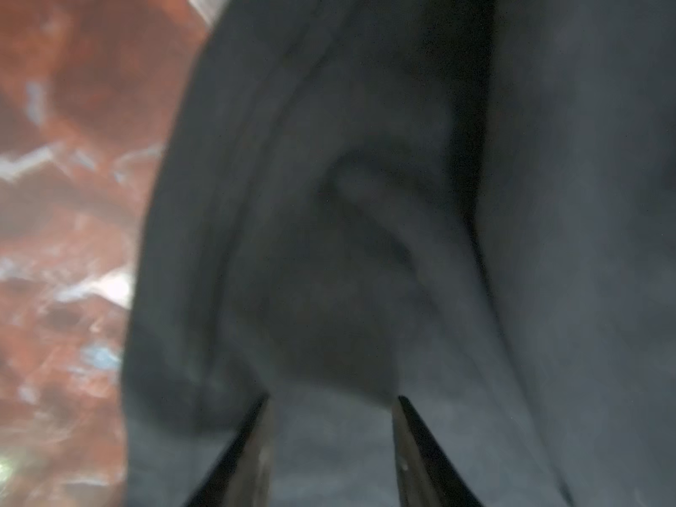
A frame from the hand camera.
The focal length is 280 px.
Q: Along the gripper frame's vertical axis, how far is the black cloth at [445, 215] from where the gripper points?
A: 6.0 centimetres up.
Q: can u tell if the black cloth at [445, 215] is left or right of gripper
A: Right.
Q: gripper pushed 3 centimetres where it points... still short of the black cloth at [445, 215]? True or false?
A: False.
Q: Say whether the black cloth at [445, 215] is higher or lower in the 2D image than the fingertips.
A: Higher.
